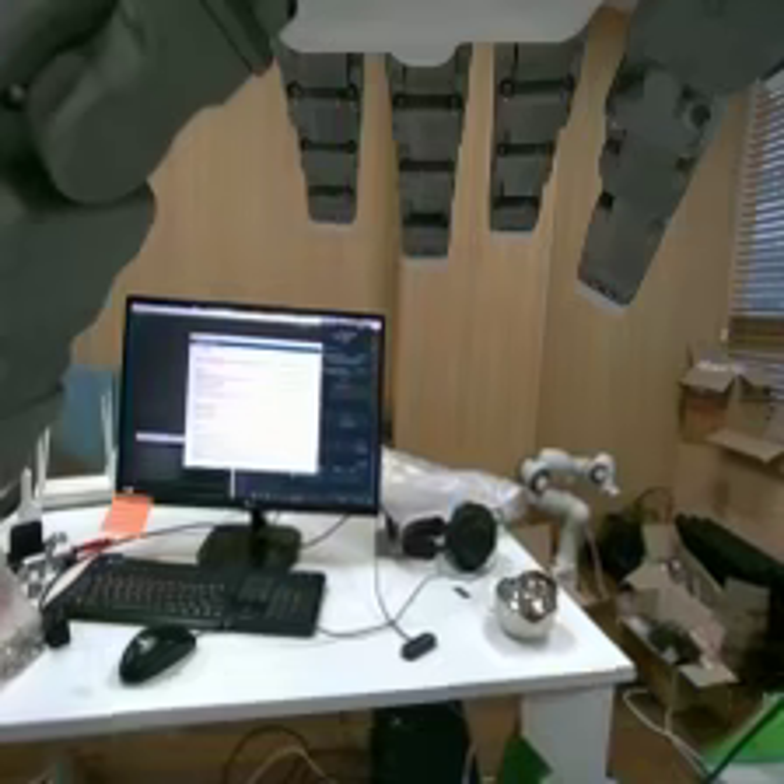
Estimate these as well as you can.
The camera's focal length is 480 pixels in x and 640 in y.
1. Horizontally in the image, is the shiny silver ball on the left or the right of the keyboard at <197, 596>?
right
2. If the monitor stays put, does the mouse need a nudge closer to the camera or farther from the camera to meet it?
farther
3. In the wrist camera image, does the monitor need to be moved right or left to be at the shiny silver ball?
right
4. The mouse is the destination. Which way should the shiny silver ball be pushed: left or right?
left
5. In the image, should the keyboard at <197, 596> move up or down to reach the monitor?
up
